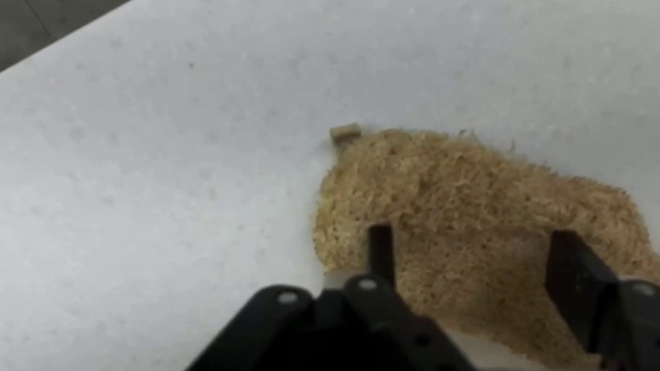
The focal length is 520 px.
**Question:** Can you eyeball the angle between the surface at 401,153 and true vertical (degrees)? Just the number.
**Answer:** 58

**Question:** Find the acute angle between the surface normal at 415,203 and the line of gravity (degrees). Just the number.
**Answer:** 9

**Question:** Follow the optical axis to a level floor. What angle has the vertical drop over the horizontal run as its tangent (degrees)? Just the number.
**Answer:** 69

